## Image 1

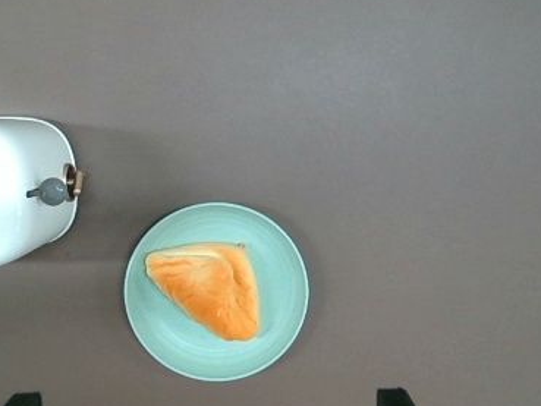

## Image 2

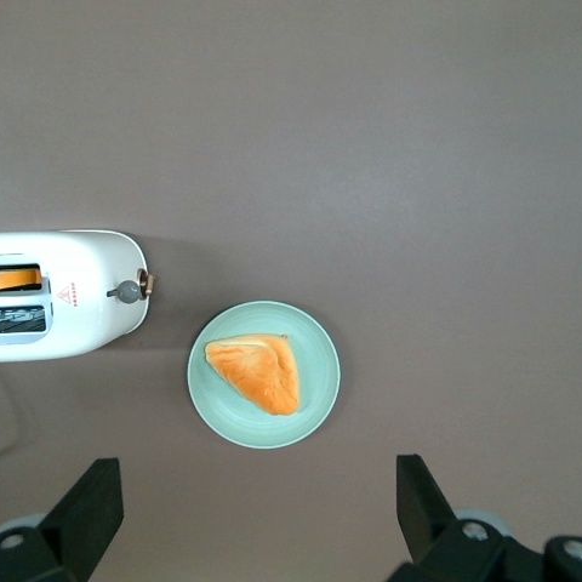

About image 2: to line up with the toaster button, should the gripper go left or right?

left

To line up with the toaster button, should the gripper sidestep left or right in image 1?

left

